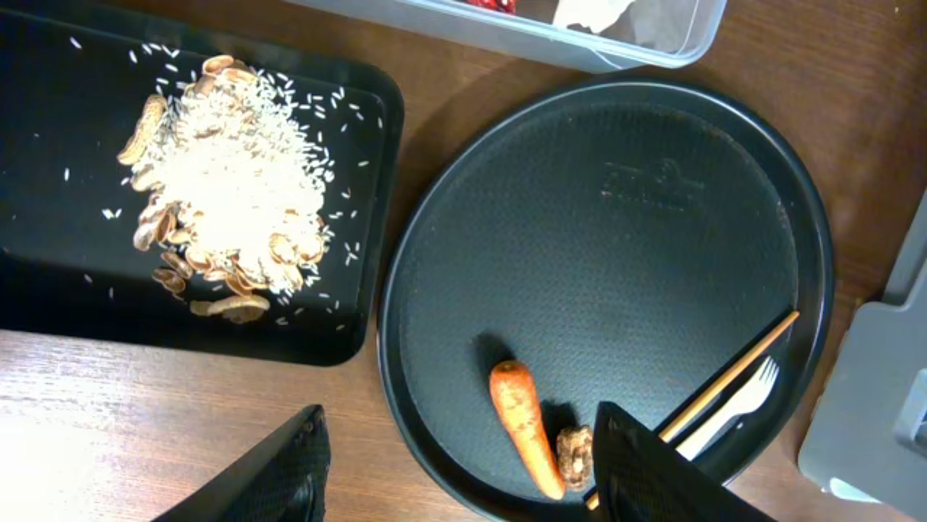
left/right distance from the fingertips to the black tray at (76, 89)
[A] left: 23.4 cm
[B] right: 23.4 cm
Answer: [A] left: 23.4 cm
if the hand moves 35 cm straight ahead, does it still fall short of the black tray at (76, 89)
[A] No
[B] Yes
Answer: [A] No
